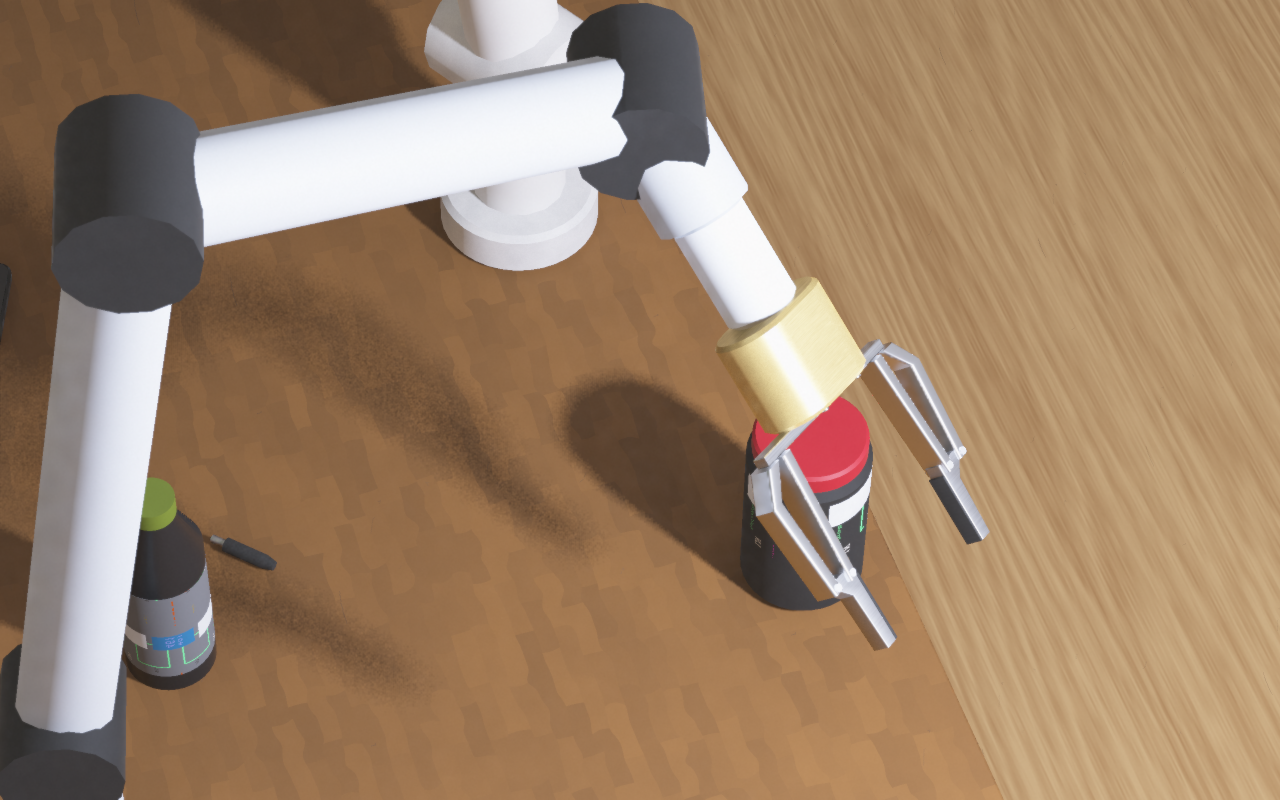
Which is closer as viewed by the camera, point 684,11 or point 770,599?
point 770,599

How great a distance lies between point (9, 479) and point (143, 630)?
0.203 meters

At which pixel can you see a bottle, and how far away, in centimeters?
[169, 597], 237.0 centimeters

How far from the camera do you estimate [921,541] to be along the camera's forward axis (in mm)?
3322

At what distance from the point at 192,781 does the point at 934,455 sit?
1.731 feet

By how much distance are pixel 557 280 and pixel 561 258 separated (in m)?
0.016

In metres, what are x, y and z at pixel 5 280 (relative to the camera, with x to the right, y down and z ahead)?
(-0.425, -0.080, 2.640)

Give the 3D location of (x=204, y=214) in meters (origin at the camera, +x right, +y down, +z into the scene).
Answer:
(-0.207, -0.088, 1.873)

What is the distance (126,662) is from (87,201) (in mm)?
676

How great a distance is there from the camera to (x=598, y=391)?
2597mm

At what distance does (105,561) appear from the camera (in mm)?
2050

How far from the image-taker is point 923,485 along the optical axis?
132.26 inches

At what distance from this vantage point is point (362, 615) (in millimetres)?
2482

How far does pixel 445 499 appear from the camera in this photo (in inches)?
99.99

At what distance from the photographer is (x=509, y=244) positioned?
263.7cm

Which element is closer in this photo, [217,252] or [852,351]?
[852,351]

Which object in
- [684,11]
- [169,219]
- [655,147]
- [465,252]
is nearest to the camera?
[169,219]

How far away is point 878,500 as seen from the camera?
334.9 cm
